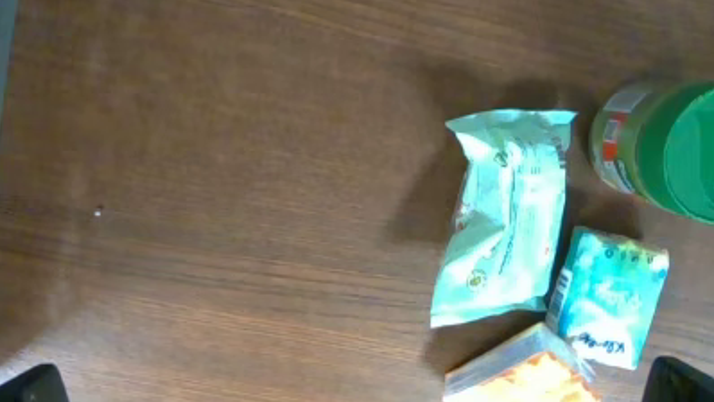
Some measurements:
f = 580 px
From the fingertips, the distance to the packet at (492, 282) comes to 9.2 in.
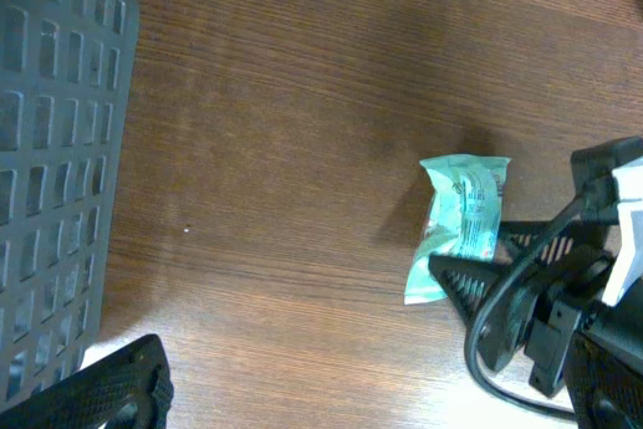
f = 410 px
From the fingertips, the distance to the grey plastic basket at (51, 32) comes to 9.6 in.
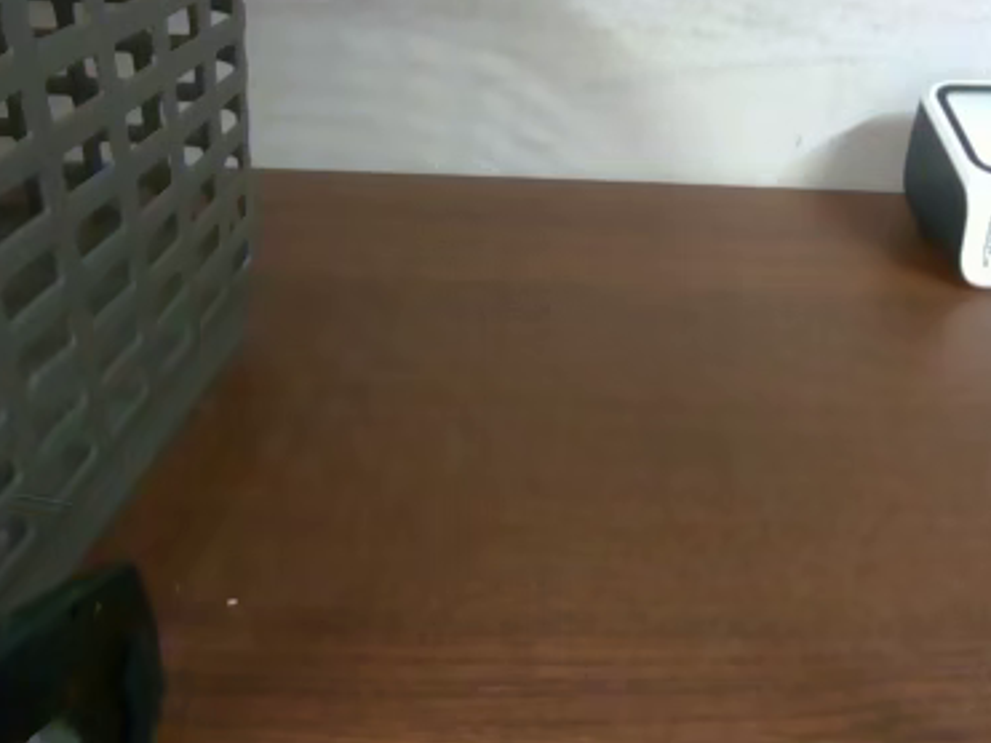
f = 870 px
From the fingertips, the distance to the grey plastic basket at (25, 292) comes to 9.1 in.
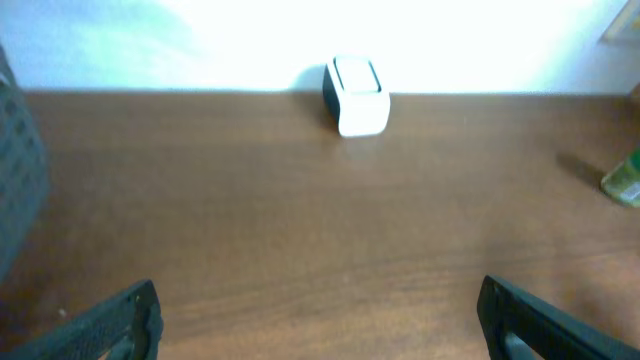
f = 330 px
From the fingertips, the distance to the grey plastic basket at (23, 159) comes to 15.3 in.
